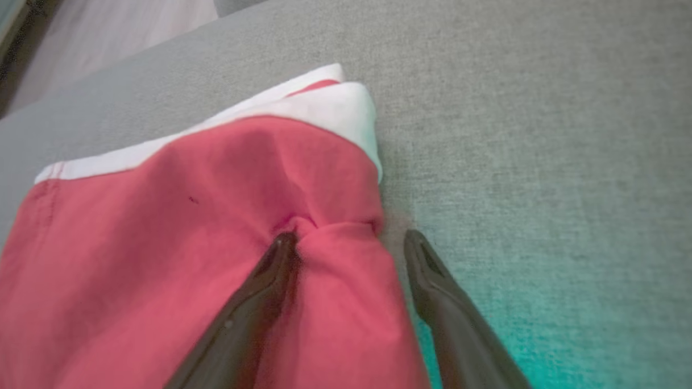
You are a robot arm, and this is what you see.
> Check the photo: how much farther is point (128, 67) than point (551, 106)? (Unit: metres) Leave out the unit.
0.128
> Which one's further back, point (422, 82) or point (52, 83)?
point (52, 83)
> Along the viewing direction, how far away is point (533, 136)? (Unit: metres) Leave out the unit.
0.093
> What's the depth of point (537, 86) in this frame? (Unit: metres) Leave out the unit.
0.099
> Give the depth of point (521, 255) relative to the camera. (Unit: metres) Leave out the unit.
0.081
